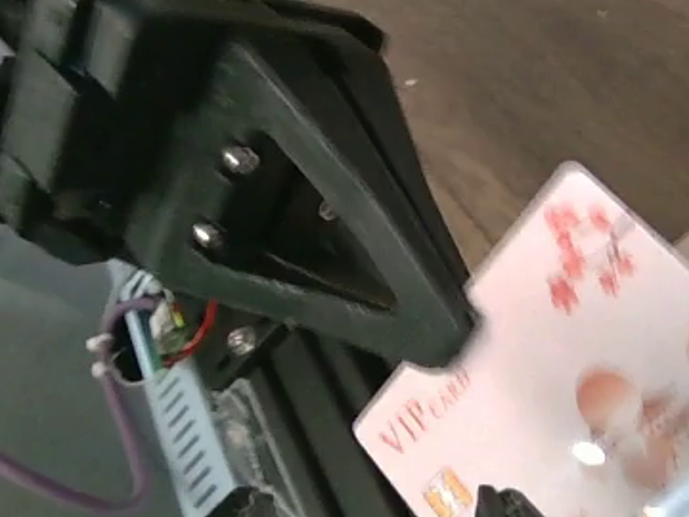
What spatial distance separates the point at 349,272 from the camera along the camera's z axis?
7.16 inches

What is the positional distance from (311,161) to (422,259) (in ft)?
0.10

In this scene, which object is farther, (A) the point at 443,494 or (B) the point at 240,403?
(B) the point at 240,403

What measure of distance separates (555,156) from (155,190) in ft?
0.68

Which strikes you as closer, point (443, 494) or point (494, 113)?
point (443, 494)

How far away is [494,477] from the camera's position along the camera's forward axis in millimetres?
154

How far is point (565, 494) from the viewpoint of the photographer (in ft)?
0.47

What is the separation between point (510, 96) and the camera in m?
0.36

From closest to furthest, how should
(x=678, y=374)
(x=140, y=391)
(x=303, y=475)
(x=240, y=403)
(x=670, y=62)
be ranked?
(x=678, y=374) → (x=670, y=62) → (x=303, y=475) → (x=240, y=403) → (x=140, y=391)

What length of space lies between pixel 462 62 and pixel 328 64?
9.04 inches

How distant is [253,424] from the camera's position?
38.6 cm

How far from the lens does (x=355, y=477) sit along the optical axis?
13.19 inches

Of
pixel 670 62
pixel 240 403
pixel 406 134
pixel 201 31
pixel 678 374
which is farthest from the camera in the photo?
pixel 240 403

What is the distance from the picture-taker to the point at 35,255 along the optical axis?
62.9cm

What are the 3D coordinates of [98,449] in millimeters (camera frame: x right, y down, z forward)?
(-153, 119, 469)

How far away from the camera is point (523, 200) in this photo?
333 mm

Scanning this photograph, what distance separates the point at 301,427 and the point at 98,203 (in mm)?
219

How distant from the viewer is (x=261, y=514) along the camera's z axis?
0.296ft

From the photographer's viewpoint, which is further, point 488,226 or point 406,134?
point 488,226

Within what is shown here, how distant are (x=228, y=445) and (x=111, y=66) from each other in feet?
0.91

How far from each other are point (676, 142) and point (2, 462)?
299 mm

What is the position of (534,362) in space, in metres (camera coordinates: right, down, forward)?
(0.037, 0.021, 0.146)

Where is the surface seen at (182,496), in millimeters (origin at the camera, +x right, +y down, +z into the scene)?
(-86, 128, 401)
